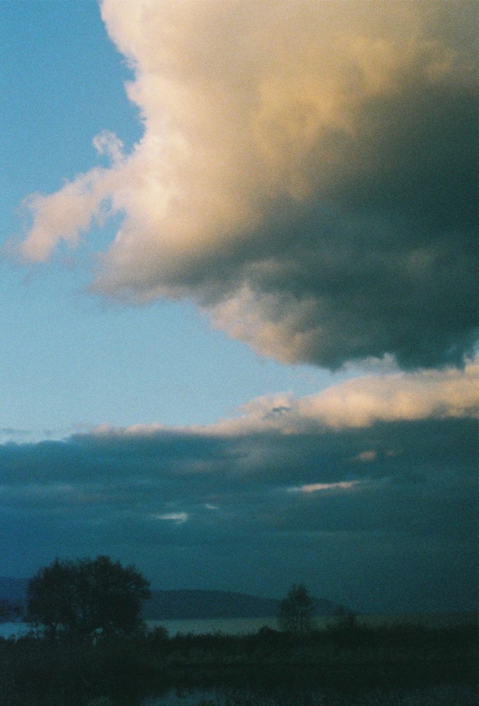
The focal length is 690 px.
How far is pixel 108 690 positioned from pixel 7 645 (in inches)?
402

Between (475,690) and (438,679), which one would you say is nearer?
(475,690)

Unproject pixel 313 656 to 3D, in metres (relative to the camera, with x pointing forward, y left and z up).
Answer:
(56.75, -6.05, -24.82)

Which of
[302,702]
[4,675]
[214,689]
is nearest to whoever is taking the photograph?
[302,702]

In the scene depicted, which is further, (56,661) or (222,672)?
(222,672)

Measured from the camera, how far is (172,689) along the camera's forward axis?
144 feet

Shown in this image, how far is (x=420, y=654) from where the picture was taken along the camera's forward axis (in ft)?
185

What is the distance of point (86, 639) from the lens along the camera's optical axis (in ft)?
171

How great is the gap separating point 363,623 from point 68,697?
41957 mm

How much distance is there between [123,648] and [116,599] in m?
21.5

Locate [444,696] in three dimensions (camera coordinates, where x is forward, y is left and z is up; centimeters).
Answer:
(3139, -929, -1555)

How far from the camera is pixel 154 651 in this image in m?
61.3

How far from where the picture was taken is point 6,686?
3294 centimetres

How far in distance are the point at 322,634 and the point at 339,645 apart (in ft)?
22.2

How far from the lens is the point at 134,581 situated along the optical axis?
71750 millimetres

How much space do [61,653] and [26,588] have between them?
3556 centimetres

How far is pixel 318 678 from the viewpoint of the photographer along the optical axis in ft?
144

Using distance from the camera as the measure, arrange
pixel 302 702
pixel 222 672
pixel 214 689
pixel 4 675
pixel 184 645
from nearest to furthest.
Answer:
pixel 302 702
pixel 4 675
pixel 214 689
pixel 222 672
pixel 184 645

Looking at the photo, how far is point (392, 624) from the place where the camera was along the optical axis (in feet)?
228

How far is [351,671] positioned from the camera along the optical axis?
156 ft

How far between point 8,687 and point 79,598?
127 feet

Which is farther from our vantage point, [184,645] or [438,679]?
[184,645]

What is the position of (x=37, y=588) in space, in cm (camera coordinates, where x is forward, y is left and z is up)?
(7194, 2101, -2447)
